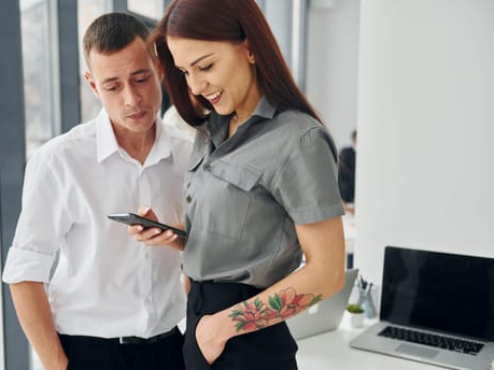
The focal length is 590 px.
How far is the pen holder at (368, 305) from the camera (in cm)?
235.2
